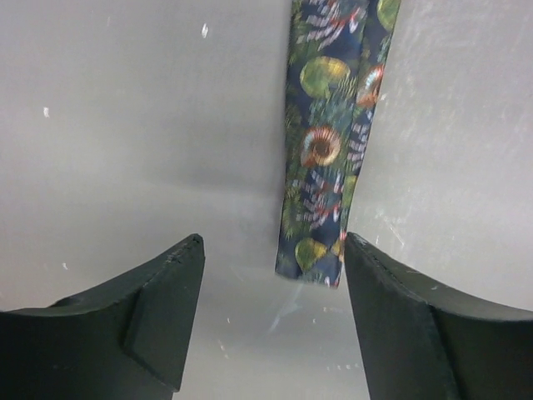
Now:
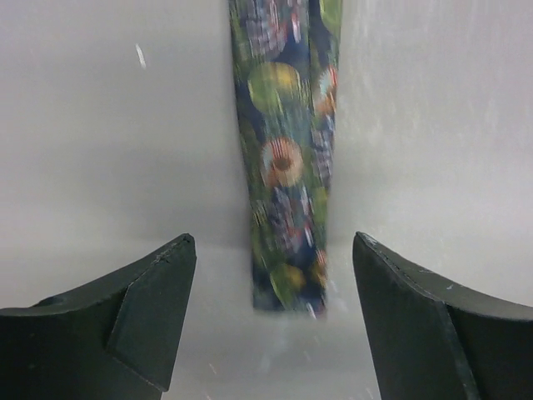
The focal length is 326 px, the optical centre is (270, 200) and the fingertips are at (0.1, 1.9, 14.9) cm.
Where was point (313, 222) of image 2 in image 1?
[340, 203]
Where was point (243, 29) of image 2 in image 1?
[304, 22]
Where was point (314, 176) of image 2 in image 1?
[348, 162]
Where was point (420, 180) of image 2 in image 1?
[444, 178]
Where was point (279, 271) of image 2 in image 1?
[304, 244]
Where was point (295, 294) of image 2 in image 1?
[315, 266]
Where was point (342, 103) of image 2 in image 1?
[383, 101]
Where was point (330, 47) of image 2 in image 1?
[381, 49]
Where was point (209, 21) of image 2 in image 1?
[273, 10]
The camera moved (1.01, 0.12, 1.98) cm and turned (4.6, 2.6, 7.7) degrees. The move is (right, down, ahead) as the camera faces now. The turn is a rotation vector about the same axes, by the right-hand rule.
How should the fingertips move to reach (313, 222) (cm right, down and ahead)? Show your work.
In image 1: (340, 203)
Lens distortion: small, but the point shifts too little to triangulate reliably
Depth by eye ≈ 15.5 cm
Right of the camera = (x − centre x) × depth / focal length = (313 − 270) × 15.5 / 326 = 2.0 cm
Down from the camera = (y − centre y) × depth / focal length = (222 − 200) × 15.5 / 326 = 1.0 cm
From the fingertips = (right, down, depth) − fingertips = (2.0, 1.0, 15.5) − (0.1, 1.9, 14.9) = (1.9, -0.9, 0.6) cm
If I closed now, would that point be between the fingertips? maybe
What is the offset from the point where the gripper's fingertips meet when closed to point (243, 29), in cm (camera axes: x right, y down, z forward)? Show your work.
In image 1: (304, 22)
Lens distortion: small
Without the rotation = (304, 22) rotated by (-4.6, -2.6, -7.7) degrees = (267, 53)
Parallax in x = 267 − 243 = 24 px
Pixels from centre = 267 − 270 = -3 px
Depth = (focal length × move right − pixels from centre × move ahead) / parallax = (326 × 1.01 − (-3) × 1.98) / 24 = (329.26 − (-5.94)) / 24 = 335.2 / 24 = 14.0 cm
Right of the camera = (x − centre x) × depth / focal length = (243 − 270) × 14.0 / 326 = -1.2 cm
Down from the camera = (y − centre y) × depth / focal length = (29 − 200) × 14.0 / 326 = -7.3 cm
From the fingertips = (right, down, depth) − fingertips = (-1.2, -7.3, 14.0) − (0.1, 1.9, 14.9) = (-1.3, -9.2, -0.9) cm
If I closed now, would that point be between the fingertips? no
